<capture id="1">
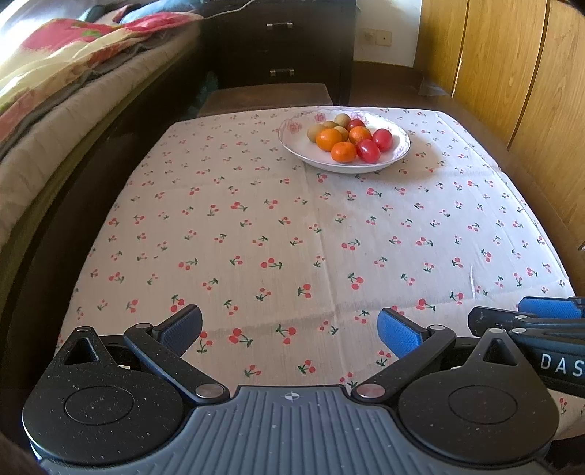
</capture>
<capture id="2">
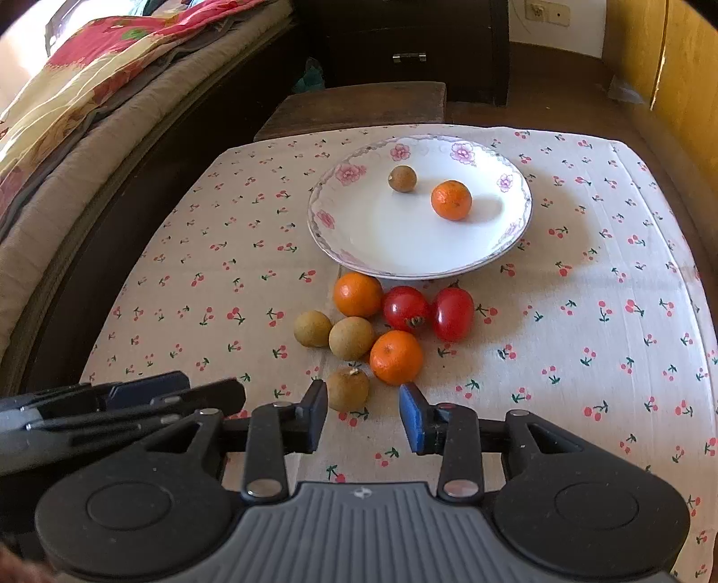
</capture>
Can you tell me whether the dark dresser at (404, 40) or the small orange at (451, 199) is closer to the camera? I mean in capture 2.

The small orange

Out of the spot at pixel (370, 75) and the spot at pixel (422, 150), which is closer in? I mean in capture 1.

The spot at pixel (422, 150)

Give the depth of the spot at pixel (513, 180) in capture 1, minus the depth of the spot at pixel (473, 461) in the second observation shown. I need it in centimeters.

59.5 centimeters

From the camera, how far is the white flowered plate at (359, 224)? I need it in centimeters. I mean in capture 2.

~28.2 centimeters

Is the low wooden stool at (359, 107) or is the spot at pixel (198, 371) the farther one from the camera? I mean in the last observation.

The low wooden stool at (359, 107)

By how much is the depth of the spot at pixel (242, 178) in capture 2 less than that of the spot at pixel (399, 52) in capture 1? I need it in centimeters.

73.4 centimeters

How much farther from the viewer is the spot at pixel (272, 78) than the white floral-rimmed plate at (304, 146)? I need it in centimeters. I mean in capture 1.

~54.8 centimeters

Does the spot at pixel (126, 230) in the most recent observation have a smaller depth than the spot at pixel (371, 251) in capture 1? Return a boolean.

False

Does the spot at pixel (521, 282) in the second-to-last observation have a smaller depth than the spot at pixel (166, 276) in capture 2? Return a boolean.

True

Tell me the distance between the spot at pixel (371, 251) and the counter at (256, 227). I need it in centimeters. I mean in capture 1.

~11.9 centimeters

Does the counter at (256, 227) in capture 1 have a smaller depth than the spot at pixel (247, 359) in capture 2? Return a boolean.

False

